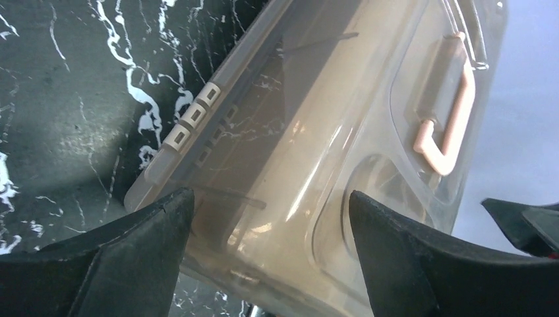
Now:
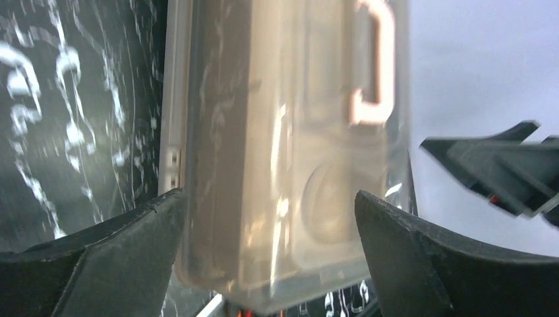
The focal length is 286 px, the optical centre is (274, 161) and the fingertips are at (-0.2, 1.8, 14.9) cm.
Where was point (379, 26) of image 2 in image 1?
[464, 87]
